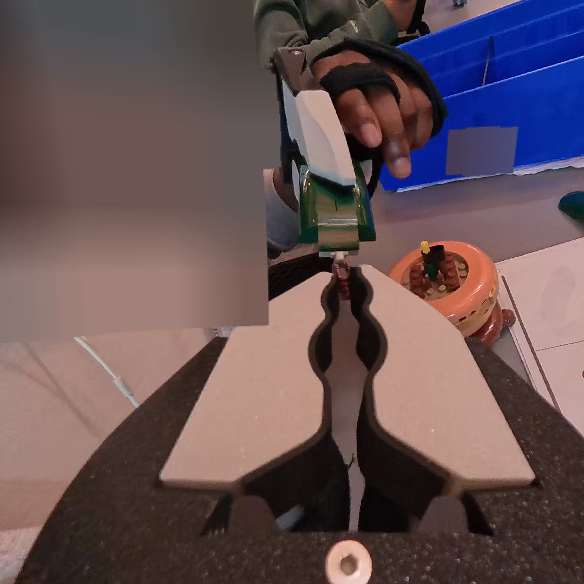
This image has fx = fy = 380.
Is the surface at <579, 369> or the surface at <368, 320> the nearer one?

The surface at <368, 320>.

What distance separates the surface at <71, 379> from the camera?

23.5 centimetres.

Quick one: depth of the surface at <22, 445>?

20.8 centimetres.

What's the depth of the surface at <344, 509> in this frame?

24.5 centimetres.

